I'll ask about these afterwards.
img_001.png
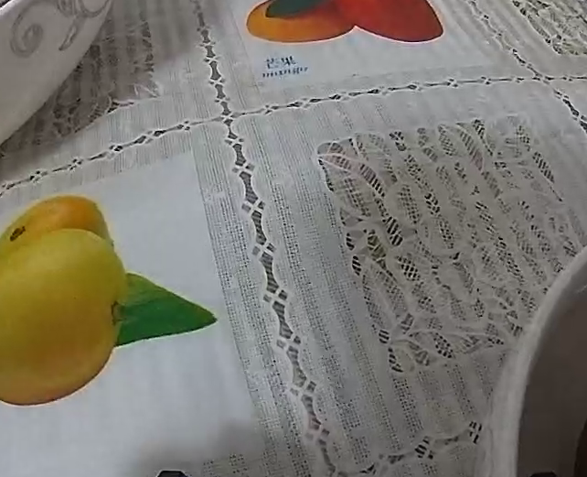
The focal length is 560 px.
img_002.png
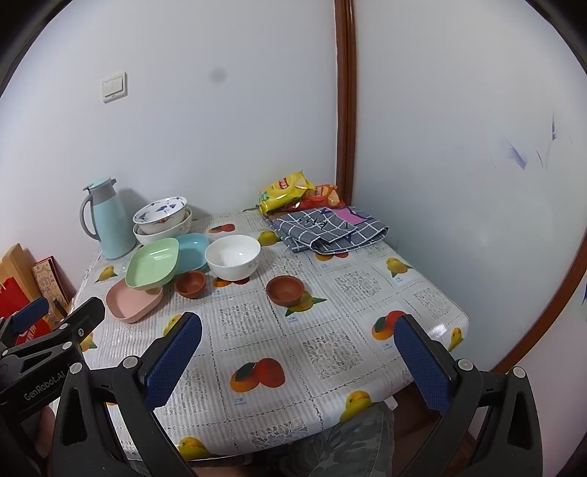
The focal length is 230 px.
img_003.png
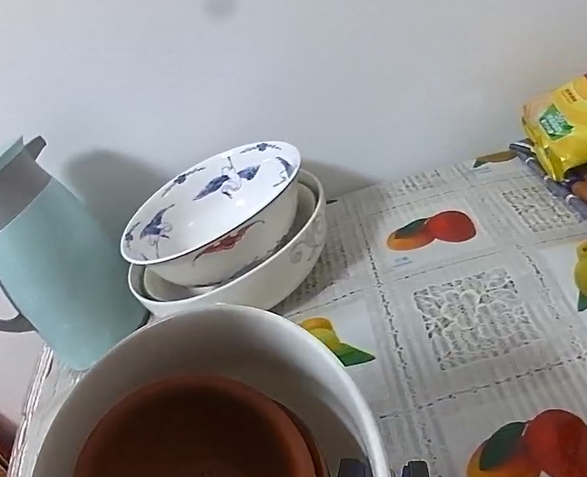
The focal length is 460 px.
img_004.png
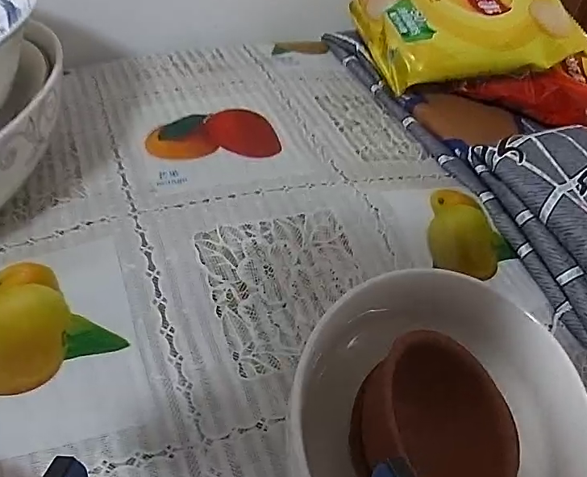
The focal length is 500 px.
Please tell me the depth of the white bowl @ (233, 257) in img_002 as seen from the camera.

~20.1 in

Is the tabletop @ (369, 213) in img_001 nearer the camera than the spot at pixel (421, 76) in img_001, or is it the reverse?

the tabletop @ (369, 213) in img_001

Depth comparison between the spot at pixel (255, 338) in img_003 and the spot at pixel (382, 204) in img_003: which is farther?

the spot at pixel (382, 204) in img_003

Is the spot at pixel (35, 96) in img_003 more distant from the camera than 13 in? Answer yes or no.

yes

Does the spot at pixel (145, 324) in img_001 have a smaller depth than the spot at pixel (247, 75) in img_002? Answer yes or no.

yes

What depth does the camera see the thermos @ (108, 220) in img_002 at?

~18.8 in

